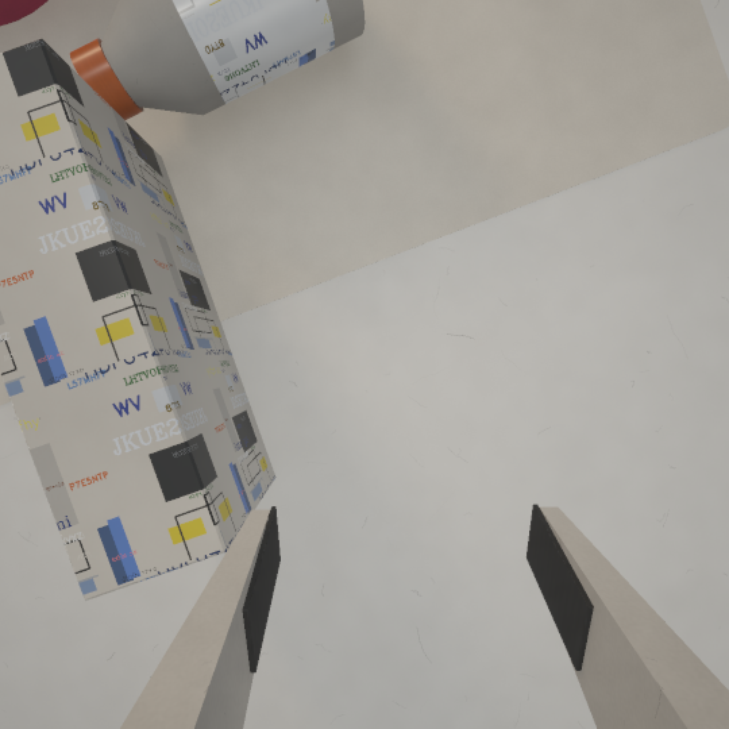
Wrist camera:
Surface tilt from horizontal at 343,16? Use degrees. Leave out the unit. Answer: 73
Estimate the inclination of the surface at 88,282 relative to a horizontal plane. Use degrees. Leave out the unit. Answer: 0
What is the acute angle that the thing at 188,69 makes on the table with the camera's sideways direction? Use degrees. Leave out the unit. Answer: 27
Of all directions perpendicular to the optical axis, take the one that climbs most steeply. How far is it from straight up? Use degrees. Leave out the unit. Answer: 88
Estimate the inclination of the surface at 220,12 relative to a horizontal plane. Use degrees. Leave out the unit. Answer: 27
